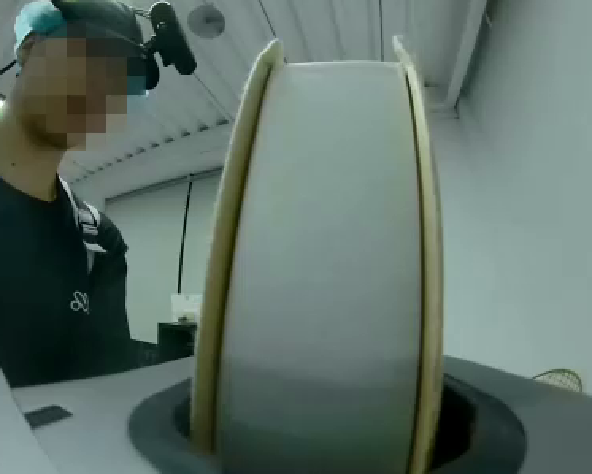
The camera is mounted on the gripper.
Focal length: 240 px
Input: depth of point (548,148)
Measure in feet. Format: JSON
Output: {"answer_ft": 2.6}
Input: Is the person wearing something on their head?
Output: Yes, a cap with a device.
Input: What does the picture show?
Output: A pale upright object with cream edges fills the middle of a white room, with a person in a dark shirt and cap standing to the left.
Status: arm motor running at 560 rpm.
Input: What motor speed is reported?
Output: 560 rpm
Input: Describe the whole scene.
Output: A large pale object with a smooth, slightly curved face and cream-coloured edges on both sides stands upright close to the camera, above a grey surface with a dark recess. On the left is a person in a dark shirt and a cap with a device mounted on it, their face pixelated. Behind them are pale walls and a white ceiling with beams.
